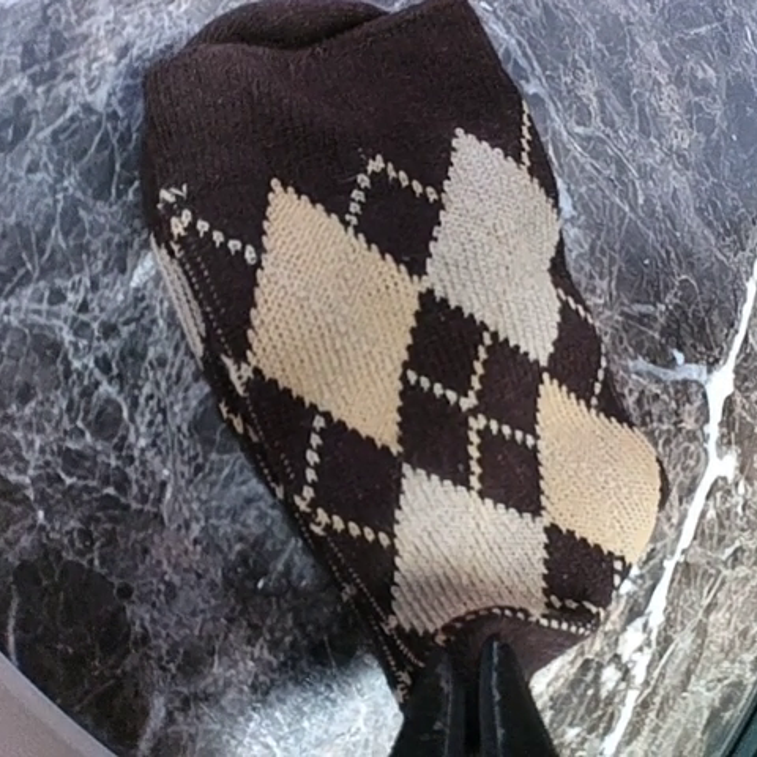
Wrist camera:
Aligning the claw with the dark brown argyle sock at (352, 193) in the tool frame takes 2.2 centimeters left and 7.7 centimeters up.
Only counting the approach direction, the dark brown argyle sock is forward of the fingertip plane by 3.8 centimeters.
